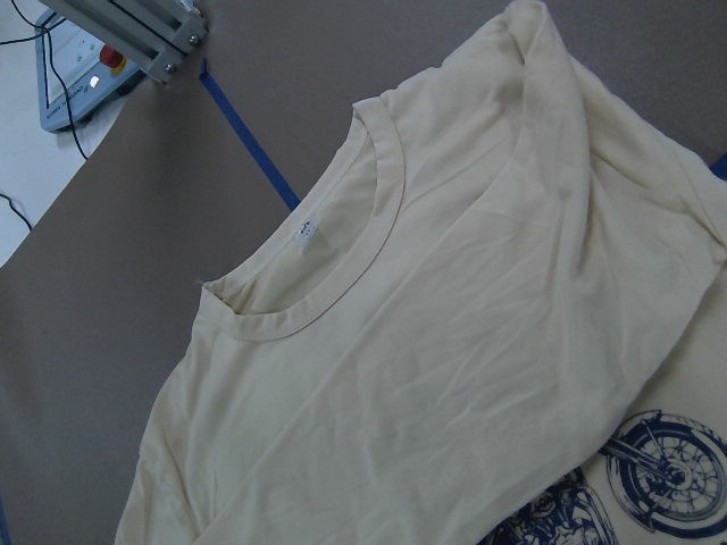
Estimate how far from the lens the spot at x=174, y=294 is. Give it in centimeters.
42.1 centimeters
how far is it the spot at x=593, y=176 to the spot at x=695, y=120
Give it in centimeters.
5.7 centimeters
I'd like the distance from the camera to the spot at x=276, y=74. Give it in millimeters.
416 millimeters
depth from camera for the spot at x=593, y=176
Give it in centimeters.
26.5 centimeters
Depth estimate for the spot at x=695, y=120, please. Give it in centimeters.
26.2 centimeters
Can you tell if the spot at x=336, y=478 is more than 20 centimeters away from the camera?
yes
